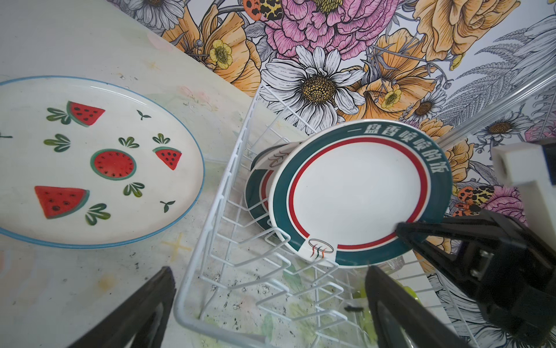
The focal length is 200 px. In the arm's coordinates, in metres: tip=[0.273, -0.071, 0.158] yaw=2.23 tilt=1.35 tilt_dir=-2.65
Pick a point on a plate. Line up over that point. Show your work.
Plate: at (365, 177)
Spot straight below the gripper: (168, 336)
Error right in the picture ≈ 0.111 m
Error up in the picture ≈ 0.112 m
Picture right, in the arm's axes = (cos(yaw), sin(yaw)) = (cos(2.23), sin(2.23)) = (-0.612, 0.790)
Picture up, in the arm's axes = (-sin(yaw), cos(yaw)) = (-0.790, -0.612)
Move = error right × picture right + error up × picture up = 0.111 × (-0.612, 0.790) + 0.112 × (-0.790, -0.612) = (-0.156, 0.019) m
Goal = tip + move = (0.273, -0.071) + (-0.156, 0.019) = (0.117, -0.052) m
Distance to move = √((-0.156)² + 0.019²) = 0.157 m
Lined up before moving (within 0.02 m)? 0.157 ≥ 0.02, so no
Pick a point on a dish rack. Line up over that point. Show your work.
Dish rack: at (242, 261)
Spot straight below the gripper: (168, 336)
Error right in the picture ≈ 0.067 m
Error up in the picture ≈ 0.078 m
Picture right, in the arm's axes = (cos(yaw), sin(yaw)) = (cos(2.23), sin(2.23)) = (-0.612, 0.790)
Picture up, in the arm's axes = (-sin(yaw), cos(yaw)) = (-0.790, -0.612)
Move = error right × picture right + error up × picture up = 0.067 × (-0.612, 0.790) + 0.078 × (-0.790, -0.612) = (-0.103, 0.005) m
Goal = tip + move = (0.273, -0.071) + (-0.103, 0.005) = (0.170, -0.066) m
Distance to move = √((-0.103)² + 0.005²) = 0.103 m
Lined up before moving (within 0.02 m)? 0.103 ≥ 0.02, so no
